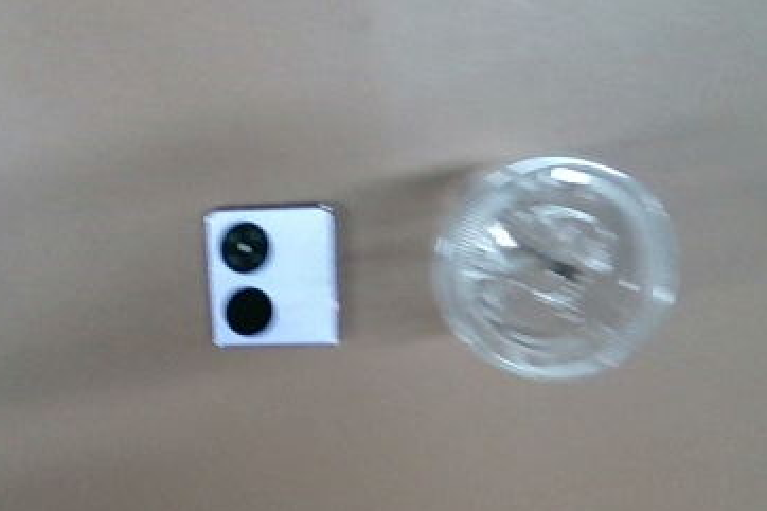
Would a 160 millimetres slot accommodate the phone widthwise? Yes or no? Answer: yes
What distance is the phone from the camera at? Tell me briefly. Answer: 494 millimetres or so.
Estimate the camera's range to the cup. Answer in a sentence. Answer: That's 348 millimetres.
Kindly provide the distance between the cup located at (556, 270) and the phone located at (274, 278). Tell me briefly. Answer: Close to 190 millimetres.
